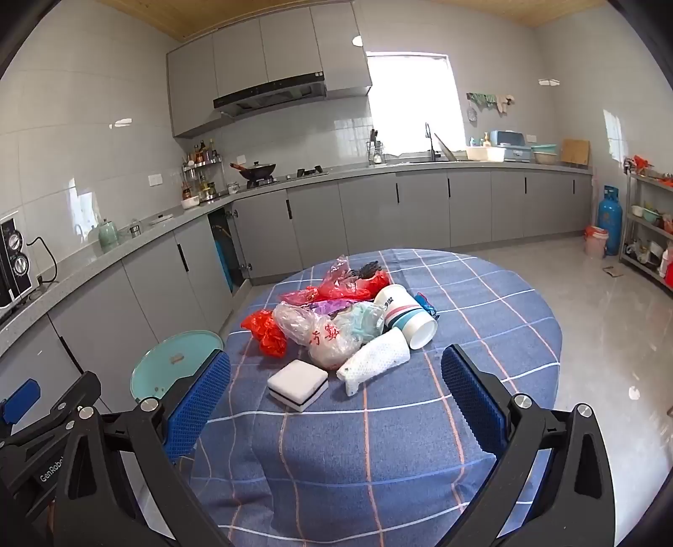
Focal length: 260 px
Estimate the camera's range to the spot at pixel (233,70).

I'd estimate 1553 mm.

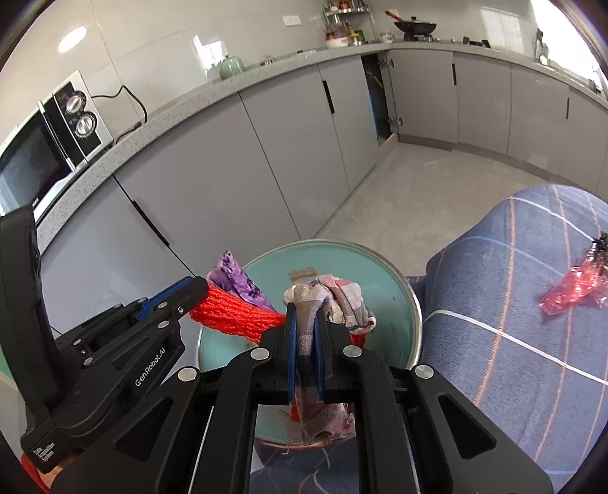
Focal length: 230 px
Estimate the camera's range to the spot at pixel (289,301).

I'd estimate 123 mm.

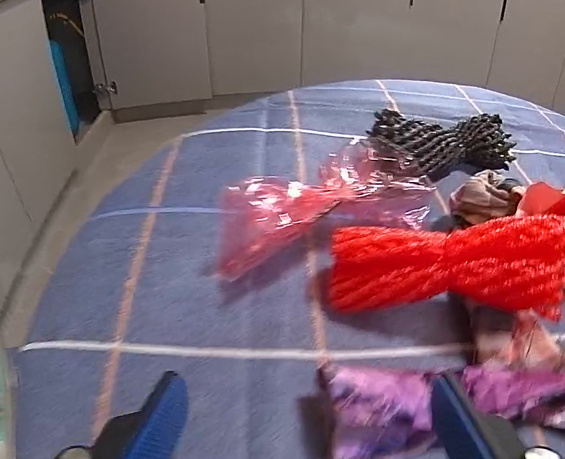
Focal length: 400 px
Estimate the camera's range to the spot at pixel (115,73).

I'd estimate 1540 mm.

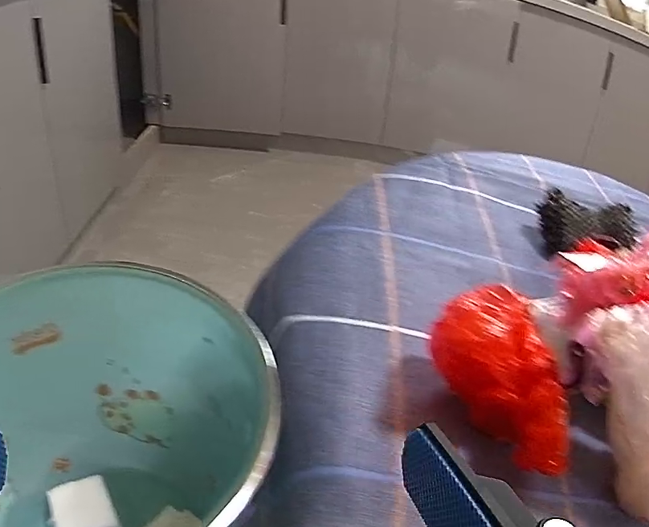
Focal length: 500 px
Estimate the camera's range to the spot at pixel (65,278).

I'd estimate 294 mm.

